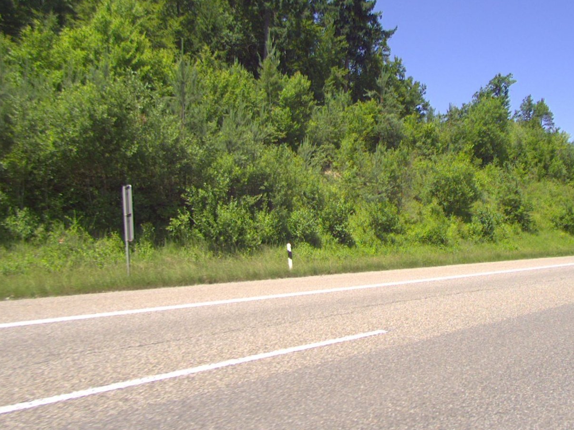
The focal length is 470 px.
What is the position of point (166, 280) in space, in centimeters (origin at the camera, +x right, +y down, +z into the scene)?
(-313, 165, 1235)

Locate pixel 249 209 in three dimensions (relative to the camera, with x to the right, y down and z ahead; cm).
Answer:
(-158, -22, 2023)

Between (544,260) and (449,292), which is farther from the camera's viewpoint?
(544,260)

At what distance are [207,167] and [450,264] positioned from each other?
11558mm

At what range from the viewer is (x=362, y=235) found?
2289cm

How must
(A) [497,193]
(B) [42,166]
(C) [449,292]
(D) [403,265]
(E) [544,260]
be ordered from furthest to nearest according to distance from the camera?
(A) [497,193]
(E) [544,260]
(D) [403,265]
(B) [42,166]
(C) [449,292]

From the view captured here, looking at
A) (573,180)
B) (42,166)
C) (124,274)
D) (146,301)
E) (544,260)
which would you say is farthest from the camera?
(573,180)

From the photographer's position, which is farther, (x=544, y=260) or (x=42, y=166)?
(x=544, y=260)

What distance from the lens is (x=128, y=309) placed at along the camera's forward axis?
28.4ft

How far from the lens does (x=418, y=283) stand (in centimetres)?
1287

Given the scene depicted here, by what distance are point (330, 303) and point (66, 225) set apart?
10249 mm

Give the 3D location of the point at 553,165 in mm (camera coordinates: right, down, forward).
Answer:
(33582, -6010, 58746)

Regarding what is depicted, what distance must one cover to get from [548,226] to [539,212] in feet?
12.9

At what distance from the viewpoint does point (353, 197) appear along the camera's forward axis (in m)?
26.6

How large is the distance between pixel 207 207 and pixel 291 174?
537 cm

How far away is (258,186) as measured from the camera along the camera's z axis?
20266 millimetres

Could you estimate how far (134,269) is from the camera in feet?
41.0

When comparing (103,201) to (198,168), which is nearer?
(103,201)

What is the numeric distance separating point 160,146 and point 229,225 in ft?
12.5

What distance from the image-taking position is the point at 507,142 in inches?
1956

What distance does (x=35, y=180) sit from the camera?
16860 millimetres

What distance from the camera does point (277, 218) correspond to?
19874mm

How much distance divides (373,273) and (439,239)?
1239 centimetres
